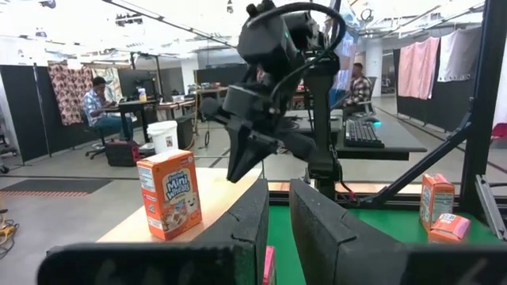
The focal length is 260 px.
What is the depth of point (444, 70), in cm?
396.9
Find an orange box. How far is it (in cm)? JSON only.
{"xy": [168, 176], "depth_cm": 37.2}
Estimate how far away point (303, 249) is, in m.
0.085
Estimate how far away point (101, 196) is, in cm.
291.8
